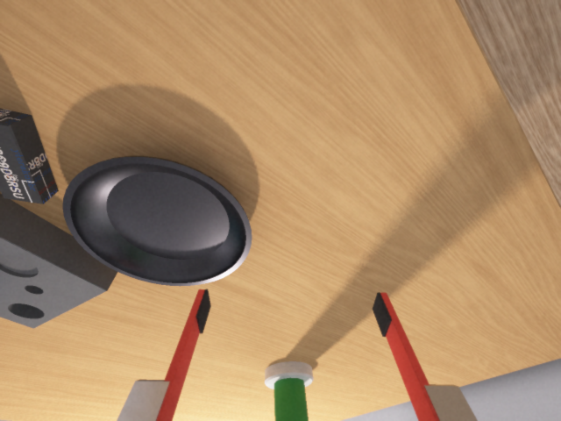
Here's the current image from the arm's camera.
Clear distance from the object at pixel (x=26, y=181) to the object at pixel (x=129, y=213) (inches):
0.5
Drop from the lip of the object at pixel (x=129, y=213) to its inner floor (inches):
0.7
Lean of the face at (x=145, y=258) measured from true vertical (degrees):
55
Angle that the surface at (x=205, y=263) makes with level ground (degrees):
37
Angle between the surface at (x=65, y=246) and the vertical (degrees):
0
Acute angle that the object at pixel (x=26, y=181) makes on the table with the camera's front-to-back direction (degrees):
19
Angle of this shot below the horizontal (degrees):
51
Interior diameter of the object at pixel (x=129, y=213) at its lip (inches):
5.2
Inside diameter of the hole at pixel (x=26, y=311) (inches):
1.1
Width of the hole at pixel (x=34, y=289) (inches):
0.5
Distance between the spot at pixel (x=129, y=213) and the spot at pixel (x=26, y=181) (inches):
2.5
